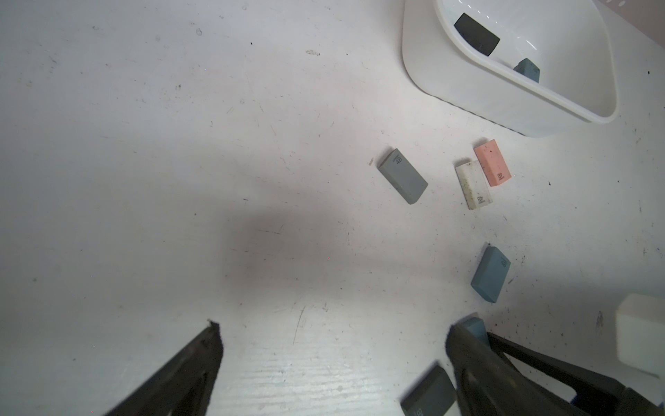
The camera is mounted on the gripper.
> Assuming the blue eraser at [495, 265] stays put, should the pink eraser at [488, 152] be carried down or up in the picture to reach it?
down
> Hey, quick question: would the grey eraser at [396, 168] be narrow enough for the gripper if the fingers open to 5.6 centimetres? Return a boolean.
true
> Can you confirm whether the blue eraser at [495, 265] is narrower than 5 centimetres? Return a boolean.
true
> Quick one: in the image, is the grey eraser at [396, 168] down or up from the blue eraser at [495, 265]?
up
